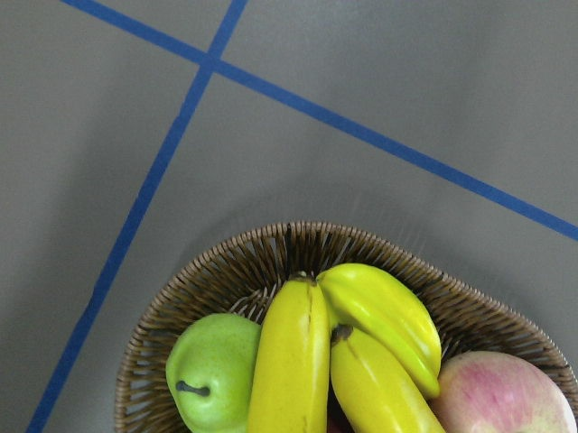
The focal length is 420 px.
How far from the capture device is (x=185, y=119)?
0.965ft

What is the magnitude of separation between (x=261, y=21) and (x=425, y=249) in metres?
0.204

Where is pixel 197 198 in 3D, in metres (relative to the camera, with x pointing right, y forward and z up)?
(-0.065, 0.295, 0.012)

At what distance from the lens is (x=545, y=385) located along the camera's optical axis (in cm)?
24.3

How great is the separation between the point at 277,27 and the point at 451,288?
0.708 feet

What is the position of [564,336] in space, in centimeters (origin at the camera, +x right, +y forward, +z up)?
(21.0, 31.8, -9.4)

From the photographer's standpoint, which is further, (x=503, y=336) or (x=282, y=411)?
(x=503, y=336)

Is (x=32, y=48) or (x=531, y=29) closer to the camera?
(x=32, y=48)

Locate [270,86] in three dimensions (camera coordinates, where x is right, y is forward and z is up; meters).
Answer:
(-0.013, 0.299, 0.092)

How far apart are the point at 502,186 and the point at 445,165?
0.154 ft

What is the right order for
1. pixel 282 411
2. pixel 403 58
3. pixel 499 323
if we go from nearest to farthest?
pixel 282 411 < pixel 499 323 < pixel 403 58

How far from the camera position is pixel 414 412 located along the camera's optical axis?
213 mm

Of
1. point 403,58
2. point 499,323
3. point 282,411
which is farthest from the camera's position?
point 403,58

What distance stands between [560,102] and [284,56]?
212 mm

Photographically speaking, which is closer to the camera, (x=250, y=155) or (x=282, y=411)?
(x=282, y=411)

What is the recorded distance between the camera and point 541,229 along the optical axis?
316mm

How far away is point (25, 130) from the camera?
286 mm

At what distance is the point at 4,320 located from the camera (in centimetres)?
28.6

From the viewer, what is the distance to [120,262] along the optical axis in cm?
29.2

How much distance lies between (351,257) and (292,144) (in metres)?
0.091

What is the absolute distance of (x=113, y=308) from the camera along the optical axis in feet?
0.957

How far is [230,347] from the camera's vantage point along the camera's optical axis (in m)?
0.232

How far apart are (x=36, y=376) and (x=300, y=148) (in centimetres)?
24.4
